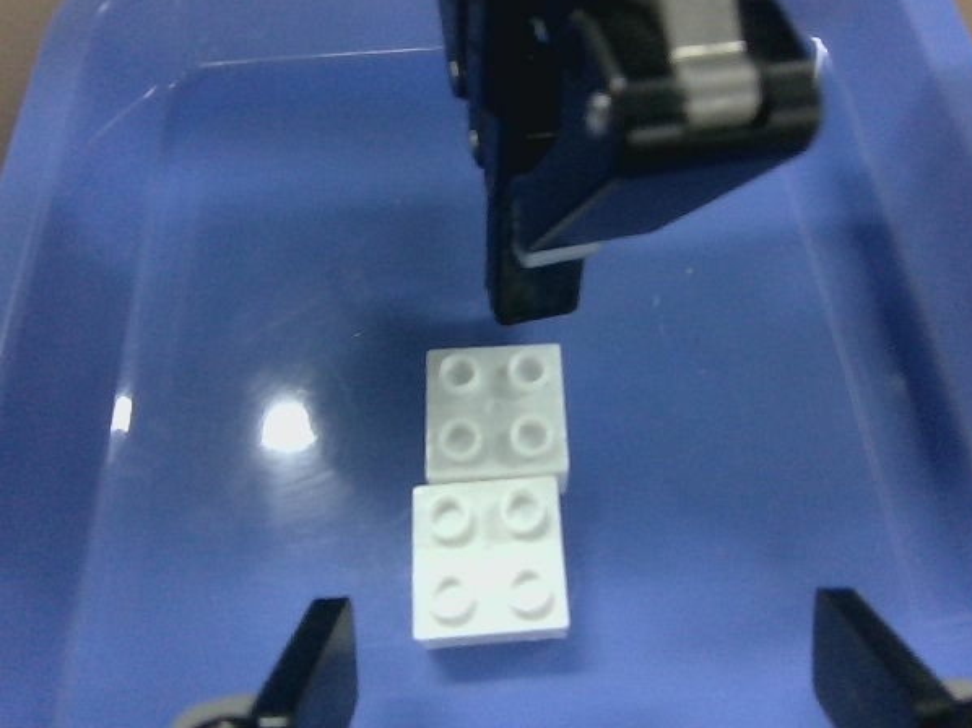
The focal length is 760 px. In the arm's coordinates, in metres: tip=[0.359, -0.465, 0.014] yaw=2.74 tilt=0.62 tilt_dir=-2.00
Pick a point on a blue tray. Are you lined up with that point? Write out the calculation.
Blue tray: pixel (148, 273)
Going straight down, the gripper lands at: (575, 622)
Gap right in the picture ≈ -0.118 m
Gap up in the picture ≈ 0.096 m
Picture right, in the arm's axes = (cos(yaw), sin(yaw)) = (cos(2.74), sin(2.74)) = (-0.920, 0.391)
Picture up, in the arm's axes = (-sin(yaw), cos(yaw)) = (-0.391, -0.920)
Move = gap right × picture right + gap up × picture up = -0.118 × (-0.920, 0.391) + 0.096 × (-0.391, -0.920) = (0.071, -0.134) m
Goal = tip + move = (0.359, -0.465) + (0.071, -0.134) = (0.430, -0.599) m
Length of the move = √(0.071² + (-0.134)²) = 0.152 m
Lined up (within 0.02 m)? 0.152 ≥ 0.02, so no
